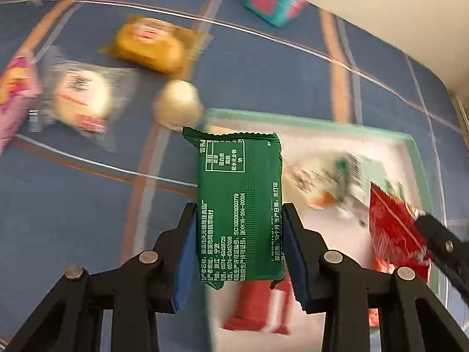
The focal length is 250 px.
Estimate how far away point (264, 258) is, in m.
0.10
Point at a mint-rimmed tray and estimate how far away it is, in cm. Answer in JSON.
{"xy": [417, 160], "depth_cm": 28.1}
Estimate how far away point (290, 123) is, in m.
0.25
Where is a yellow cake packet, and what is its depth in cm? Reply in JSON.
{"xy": [153, 49], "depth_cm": 22.3}
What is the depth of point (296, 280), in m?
0.07
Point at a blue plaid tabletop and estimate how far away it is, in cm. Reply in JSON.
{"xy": [55, 213], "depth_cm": 16.8}
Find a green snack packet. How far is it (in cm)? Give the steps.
Location: (241, 209)
Edge pixels: (197, 209), (281, 199)
Apparent size = √((281 − 197)² + (209 − 199)²) = 85 px
Physical size ≈ 3.7 cm
Depth = focal length × physical size / apparent size = 250 × 3.7 / 85 = 10.9 cm
